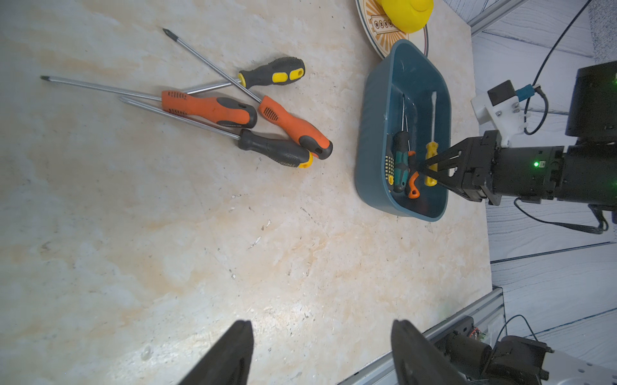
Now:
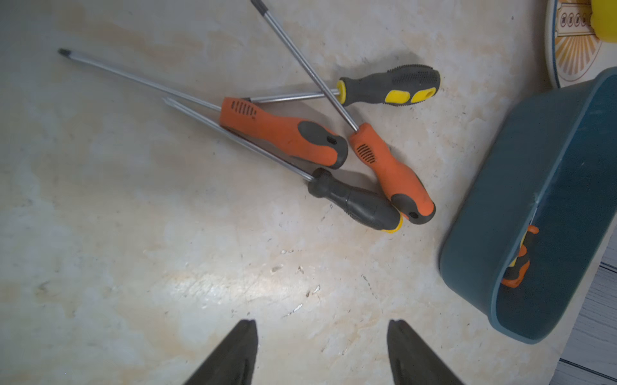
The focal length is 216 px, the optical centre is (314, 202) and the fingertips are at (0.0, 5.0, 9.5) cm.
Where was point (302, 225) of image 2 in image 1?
[242, 175]
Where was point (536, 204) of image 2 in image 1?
[386, 120]
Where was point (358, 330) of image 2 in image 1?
[313, 253]
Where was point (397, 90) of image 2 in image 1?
[277, 72]
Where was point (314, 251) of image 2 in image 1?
[257, 193]
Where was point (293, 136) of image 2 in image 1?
[215, 105]
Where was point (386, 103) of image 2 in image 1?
[275, 83]
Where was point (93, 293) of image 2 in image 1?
[88, 246]
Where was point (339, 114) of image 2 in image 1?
[246, 94]
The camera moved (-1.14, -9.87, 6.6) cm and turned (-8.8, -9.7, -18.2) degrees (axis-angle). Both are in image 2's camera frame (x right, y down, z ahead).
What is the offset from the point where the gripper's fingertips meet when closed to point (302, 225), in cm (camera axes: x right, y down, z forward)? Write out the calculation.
In image 1: (242, 175)
Lens distortion: small
Corrected for the turn = (242, 175) rotated by (8.8, 9.7, 18.2) degrees = (295, 127)
Parallax in y = 127 - 225 = -98 px
Pixels from centre = 127 - 202 = -75 px
Depth = (focal length · move down - pixels from centre · move ahead) / parallax = (216 · (-9.87) - (-75) · 6.6) / (-98) = (-2131.92 - (-495)) / (-98) = -1636.92 / (-98) = 16.7 cm
Right of the camera = (x - centre x) · depth / focal length = (302 - 314) · 16.7 / 216 = -0.9 cm
Down from the camera = (y - centre y) · depth / focal length = (225 - 202) · 16.7 / 216 = 1.8 cm
From the fingertips = (right, down, depth) - fingertips = (-0.9, 1.8, 16.7) - (0.0, 5.0, 9.5) = (-0.9, -3.2, 7.2) cm
Between the fingers? no
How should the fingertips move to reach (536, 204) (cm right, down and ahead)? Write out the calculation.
In image 1: (386, 120)
Lens distortion: small, but non-square pixels can throw off triangulation
Depth by eye ≈ 17.7 cm
Right of the camera = (x - centre x) · depth / focal length = (536 - 314) · 17.7 / 216 = 18.2 cm
Down from the camera = (y - centre y) · depth / focal length = (204 - 202) · 17.7 / 216 = 0.2 cm
From the fingertips = (right, down, depth) - fingertips = (18.2, 0.2, 17.7) - (0.0, 5.0, 9.5) = (18.2, -4.8, 8.2) cm
Between the fingers? no
